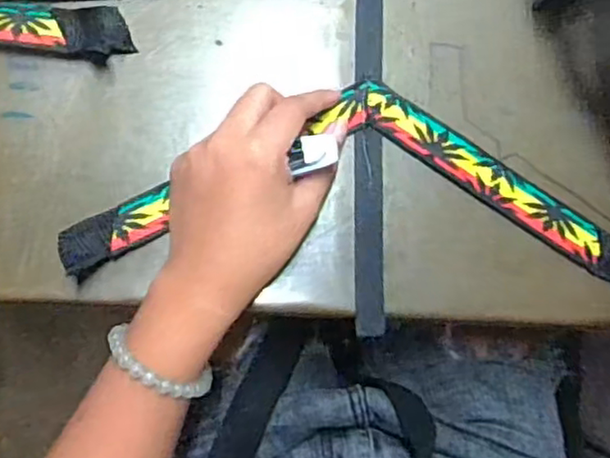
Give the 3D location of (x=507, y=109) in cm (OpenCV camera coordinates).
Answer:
(12.5, -7.5, 39.4)

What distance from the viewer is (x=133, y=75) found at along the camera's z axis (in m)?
0.381

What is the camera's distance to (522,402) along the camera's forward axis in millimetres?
520

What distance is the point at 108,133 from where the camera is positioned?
38.0cm

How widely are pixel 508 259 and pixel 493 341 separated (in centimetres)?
15.8

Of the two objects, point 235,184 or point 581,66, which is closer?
point 235,184

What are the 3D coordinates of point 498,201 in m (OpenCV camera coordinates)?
(0.115, -0.018, 0.385)

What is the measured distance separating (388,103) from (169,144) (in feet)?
0.436

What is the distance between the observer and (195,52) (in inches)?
15.21

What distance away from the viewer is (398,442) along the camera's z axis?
1.606ft

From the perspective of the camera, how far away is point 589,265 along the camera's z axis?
1.262 feet

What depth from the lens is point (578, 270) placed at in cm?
38.4

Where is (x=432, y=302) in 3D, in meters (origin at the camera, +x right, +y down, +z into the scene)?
(0.074, 0.041, 0.382)

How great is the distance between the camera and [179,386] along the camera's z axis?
33.7 cm

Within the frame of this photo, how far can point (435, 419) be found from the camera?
1.616 feet

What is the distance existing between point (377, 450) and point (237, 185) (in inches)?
10.38

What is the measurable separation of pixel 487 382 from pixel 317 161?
265mm

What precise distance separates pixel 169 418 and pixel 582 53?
32.5 centimetres

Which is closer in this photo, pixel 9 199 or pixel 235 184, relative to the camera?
pixel 235 184

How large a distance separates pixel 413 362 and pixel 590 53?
0.271m
